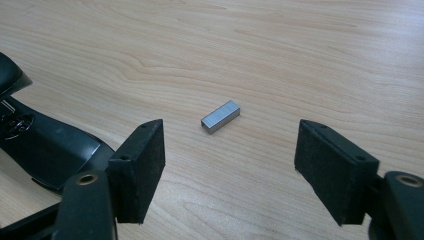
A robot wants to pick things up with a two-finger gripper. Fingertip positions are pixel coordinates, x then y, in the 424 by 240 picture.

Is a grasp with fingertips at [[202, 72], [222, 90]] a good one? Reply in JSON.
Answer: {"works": false, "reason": "misses"}

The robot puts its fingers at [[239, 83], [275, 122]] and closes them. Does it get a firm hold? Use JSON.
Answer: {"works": false, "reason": "misses"}

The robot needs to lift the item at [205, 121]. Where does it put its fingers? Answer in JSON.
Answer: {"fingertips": [[209, 107], [234, 131]]}

